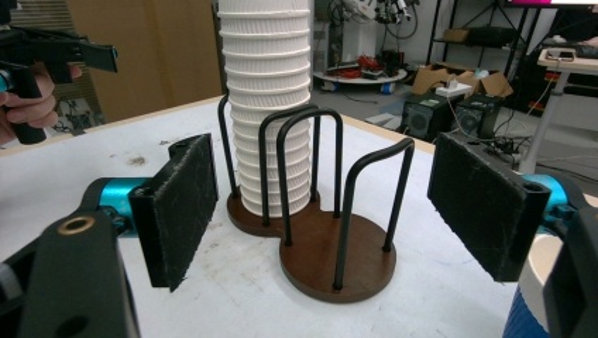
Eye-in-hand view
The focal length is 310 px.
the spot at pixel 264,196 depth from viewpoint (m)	0.294
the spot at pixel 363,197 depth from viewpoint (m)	0.371
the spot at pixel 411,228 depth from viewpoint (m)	0.321
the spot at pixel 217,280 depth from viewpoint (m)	0.266
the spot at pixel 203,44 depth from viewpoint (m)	1.893
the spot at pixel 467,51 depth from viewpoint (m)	3.046
